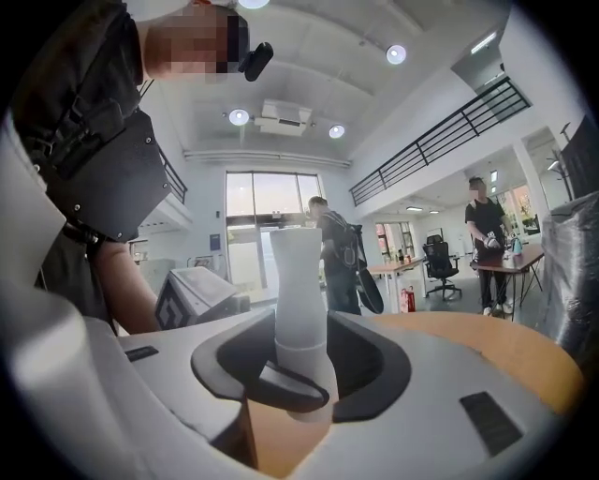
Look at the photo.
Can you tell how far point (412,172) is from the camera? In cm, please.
406.8 cm

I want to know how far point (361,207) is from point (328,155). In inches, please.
131.3 in

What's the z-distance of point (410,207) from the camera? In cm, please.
563.5 cm

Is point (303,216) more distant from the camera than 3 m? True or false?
true

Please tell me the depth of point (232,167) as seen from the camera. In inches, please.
220.4 in

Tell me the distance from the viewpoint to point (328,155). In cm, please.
683.5 cm

